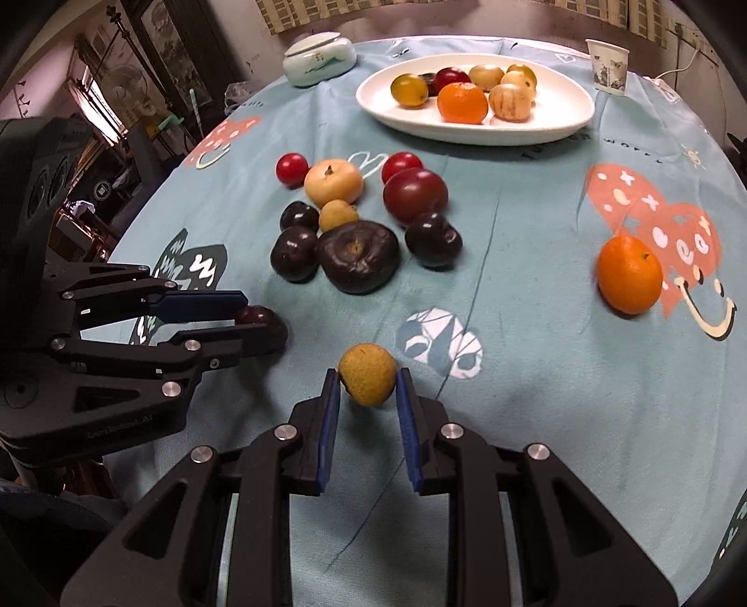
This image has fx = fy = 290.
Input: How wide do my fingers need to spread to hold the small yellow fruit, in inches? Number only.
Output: 1.1
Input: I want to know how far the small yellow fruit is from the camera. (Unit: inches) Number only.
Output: 4.5
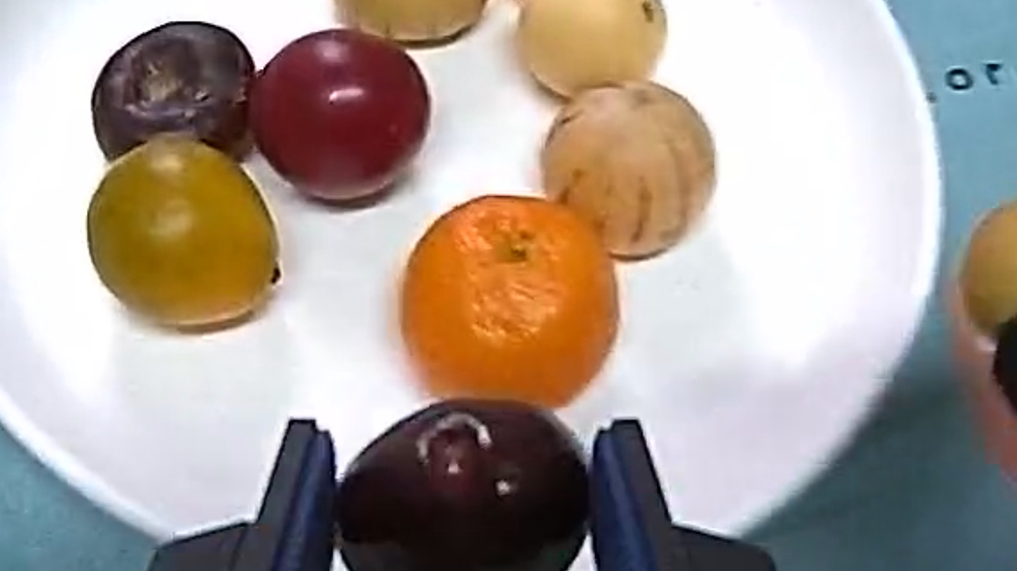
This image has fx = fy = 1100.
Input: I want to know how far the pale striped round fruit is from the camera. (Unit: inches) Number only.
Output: 9.5
